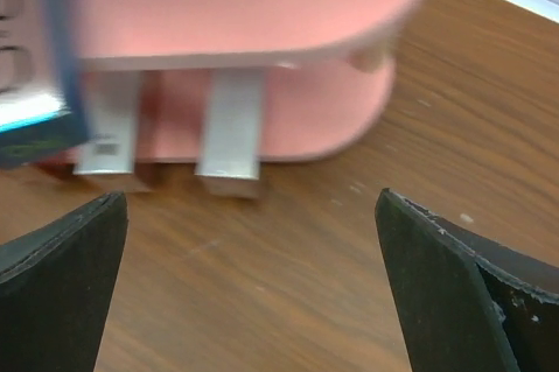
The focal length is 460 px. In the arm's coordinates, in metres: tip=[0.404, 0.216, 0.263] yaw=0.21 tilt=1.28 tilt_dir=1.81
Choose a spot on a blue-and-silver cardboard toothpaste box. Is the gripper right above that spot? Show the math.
Blue-and-silver cardboard toothpaste box: pixel (13, 107)
Where the gripper would land: (280, 284)
Error right in the picture ~ -0.101 m
Error up in the picture ~ 0.046 m
Picture right, in the arm's axes = (cos(yaw), sin(yaw)) = (cos(0.21), sin(0.21)) = (0.978, 0.208)
Picture up, in the arm's axes = (-sin(yaw), cos(yaw)) = (-0.208, 0.978)
Move = error right * picture right + error up * picture up = -0.101 * (0.978, 0.208) + 0.046 * (-0.208, 0.978) = (-0.108, 0.024) m
Target = tip + move = (0.404, 0.216) + (-0.108, 0.024) = (0.296, 0.240) m
Length of the move = sqrt((-0.108)**2 + 0.024**2) = 0.111 m
Lined up (within 0.02 m)? 0.111 >= 0.02, so no
